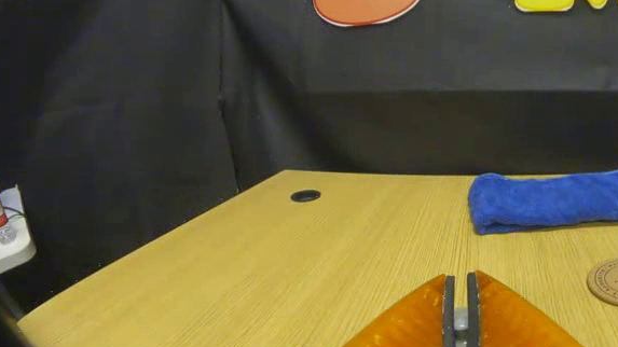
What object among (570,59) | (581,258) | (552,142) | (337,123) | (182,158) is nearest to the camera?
(581,258)

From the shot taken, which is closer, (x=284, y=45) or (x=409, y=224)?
(x=409, y=224)

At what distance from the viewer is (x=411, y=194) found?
557mm

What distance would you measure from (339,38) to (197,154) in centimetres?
46.0

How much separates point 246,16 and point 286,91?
0.248m

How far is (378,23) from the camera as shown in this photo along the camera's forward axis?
61.5 centimetres

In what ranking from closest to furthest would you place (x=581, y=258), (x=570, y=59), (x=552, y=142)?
1. (x=581, y=258)
2. (x=570, y=59)
3. (x=552, y=142)

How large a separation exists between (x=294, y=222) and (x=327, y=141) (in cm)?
29.3

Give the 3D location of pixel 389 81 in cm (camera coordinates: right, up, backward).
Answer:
(14.7, 19.8, -62.0)

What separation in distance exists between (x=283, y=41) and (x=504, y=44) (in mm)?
485

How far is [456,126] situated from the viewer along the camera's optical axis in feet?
1.883

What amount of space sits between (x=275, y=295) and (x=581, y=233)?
0.362 meters

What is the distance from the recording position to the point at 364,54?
25.33 inches

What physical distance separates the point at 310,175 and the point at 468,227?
0.408 meters

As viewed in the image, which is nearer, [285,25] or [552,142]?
[552,142]

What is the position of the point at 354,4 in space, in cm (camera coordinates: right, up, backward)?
(6.7, 39.2, -63.7)

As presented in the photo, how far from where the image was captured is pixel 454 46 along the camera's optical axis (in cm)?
53.5

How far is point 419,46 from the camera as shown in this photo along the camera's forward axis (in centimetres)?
57.5

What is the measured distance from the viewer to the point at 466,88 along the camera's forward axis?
1.763 ft

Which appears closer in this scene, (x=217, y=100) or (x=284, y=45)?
(x=284, y=45)

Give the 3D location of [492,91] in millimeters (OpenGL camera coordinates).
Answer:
(308, 162, -511)

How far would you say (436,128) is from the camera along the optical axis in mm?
598

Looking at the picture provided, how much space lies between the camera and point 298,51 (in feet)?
2.392
